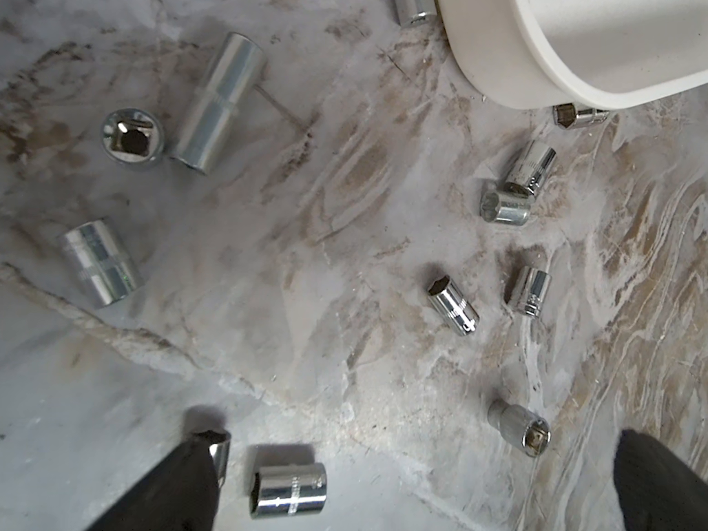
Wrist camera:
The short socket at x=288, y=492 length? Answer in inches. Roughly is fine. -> roughly 1 in
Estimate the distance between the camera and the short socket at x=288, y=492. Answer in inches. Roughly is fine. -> roughly 7 in
